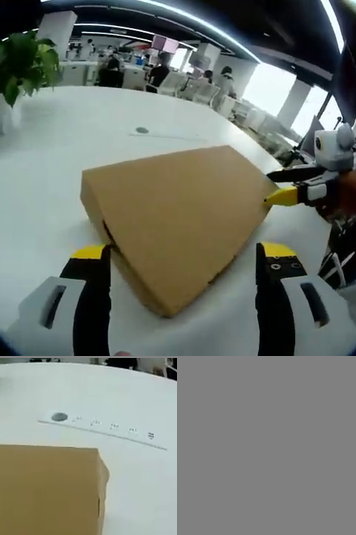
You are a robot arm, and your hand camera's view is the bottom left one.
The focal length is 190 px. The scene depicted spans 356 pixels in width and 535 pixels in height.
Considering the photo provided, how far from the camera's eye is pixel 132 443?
37.1 cm

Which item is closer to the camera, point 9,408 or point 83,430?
point 83,430

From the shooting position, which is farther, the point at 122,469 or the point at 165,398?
the point at 165,398

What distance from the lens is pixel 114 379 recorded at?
27.69 inches

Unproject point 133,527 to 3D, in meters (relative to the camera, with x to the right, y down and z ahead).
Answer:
(0.066, 0.099, 0.226)

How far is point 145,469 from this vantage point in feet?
1.033

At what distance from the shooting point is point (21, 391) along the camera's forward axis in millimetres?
582

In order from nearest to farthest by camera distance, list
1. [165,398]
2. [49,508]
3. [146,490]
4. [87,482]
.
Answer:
[49,508], [87,482], [146,490], [165,398]

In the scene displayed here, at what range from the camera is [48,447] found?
0.618 feet

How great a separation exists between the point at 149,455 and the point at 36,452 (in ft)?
0.775

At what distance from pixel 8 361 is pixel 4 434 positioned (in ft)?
15.898

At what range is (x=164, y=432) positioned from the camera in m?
0.419

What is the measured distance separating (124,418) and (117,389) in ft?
0.653

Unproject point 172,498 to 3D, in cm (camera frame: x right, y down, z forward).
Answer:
(13.8, 7.2, 27.0)

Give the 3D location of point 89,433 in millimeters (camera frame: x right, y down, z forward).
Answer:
(2, -27, 388)

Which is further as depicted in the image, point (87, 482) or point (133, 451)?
point (133, 451)

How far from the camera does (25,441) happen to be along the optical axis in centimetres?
35.5

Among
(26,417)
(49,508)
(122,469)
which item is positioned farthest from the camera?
(26,417)

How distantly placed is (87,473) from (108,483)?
0.123m

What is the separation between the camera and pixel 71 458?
18.0 centimetres

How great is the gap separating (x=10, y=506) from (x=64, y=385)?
0.554 meters

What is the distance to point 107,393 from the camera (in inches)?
22.76

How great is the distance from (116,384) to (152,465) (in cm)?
41.5
